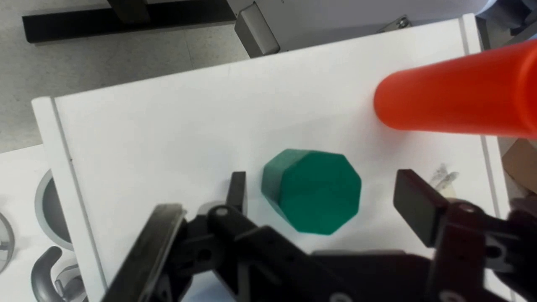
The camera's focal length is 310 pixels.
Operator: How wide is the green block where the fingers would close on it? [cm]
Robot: 5.2
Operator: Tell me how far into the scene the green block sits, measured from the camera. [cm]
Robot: 14.8
